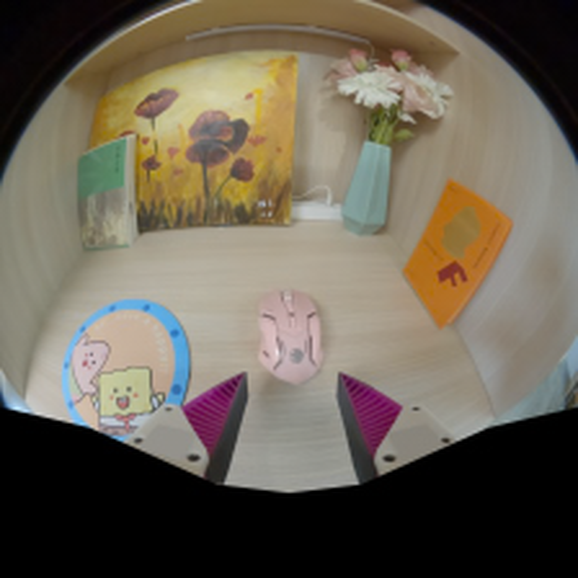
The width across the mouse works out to 56 mm.
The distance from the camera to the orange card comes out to 226 mm.
